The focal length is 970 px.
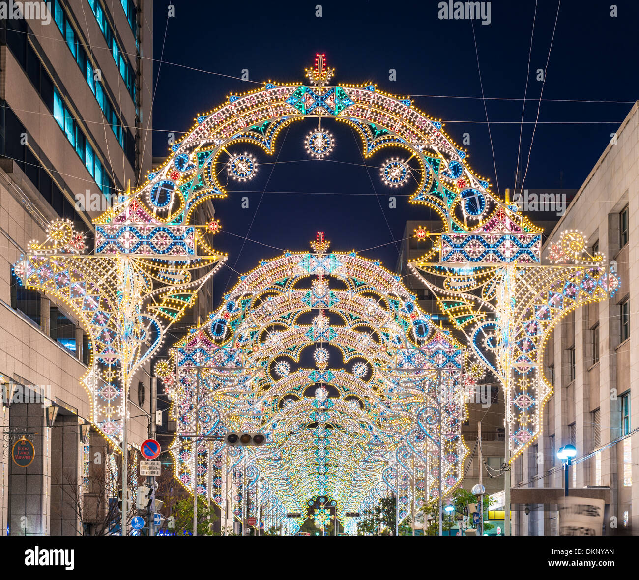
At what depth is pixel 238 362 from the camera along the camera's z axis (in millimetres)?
40656

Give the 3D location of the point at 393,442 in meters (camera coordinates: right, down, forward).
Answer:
(4.21, 8.66, 55.16)

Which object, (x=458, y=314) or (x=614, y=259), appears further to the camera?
(x=614, y=259)

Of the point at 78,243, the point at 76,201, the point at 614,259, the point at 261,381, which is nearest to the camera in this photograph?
the point at 78,243

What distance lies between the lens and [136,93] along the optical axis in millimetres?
57906

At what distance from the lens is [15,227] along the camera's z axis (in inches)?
1247

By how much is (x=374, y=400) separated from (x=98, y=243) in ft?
98.1

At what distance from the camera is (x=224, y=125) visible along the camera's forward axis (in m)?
22.5

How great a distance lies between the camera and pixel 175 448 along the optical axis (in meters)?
35.4

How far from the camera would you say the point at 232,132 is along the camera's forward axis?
22594mm

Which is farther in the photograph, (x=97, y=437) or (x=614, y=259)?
(x=97, y=437)

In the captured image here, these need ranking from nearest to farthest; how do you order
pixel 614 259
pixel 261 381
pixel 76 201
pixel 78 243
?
pixel 78 243, pixel 614 259, pixel 76 201, pixel 261 381

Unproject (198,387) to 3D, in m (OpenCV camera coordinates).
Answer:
(-4.42, 3.56, 35.47)

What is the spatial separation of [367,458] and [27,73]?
42761 millimetres

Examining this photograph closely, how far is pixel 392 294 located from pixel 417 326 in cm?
328

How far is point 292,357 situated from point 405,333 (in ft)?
27.3

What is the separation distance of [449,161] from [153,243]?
7193mm

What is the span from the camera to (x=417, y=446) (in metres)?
54.1

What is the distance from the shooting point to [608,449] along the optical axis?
35.2 m

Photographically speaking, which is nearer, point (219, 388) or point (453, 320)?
point (453, 320)

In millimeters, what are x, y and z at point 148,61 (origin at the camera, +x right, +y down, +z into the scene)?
(-10728, -14299, 60656)

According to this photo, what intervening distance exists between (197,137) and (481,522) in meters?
25.4

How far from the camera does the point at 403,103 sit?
73.5ft
